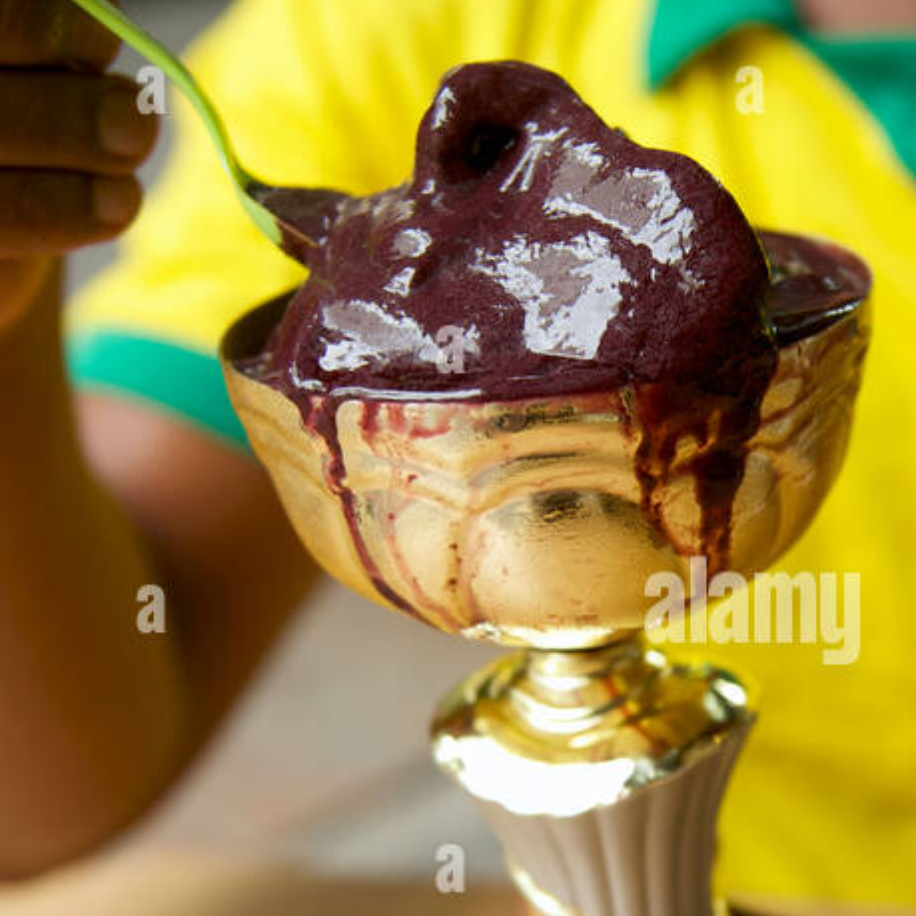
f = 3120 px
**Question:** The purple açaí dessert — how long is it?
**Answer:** 105 mm

